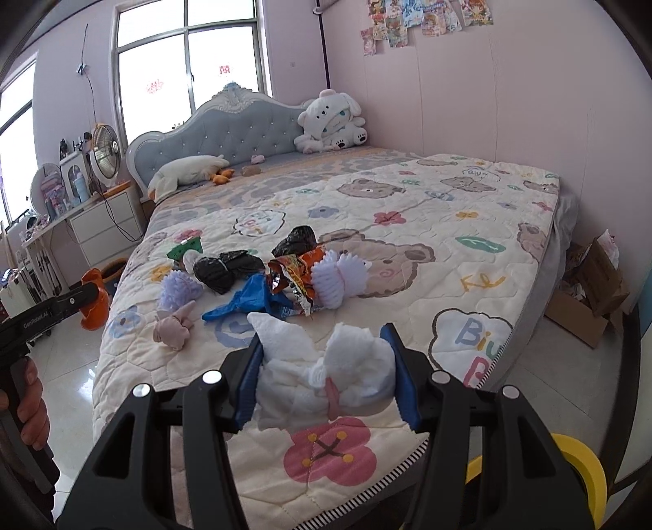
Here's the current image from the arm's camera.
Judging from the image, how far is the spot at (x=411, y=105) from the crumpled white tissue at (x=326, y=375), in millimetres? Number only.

2029

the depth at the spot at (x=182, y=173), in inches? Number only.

59.1

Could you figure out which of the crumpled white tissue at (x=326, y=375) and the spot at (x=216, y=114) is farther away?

spot at (x=216, y=114)

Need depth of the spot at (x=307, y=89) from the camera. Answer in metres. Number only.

2.112

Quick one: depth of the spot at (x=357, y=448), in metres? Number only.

0.177

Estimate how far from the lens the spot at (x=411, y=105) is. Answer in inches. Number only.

61.2

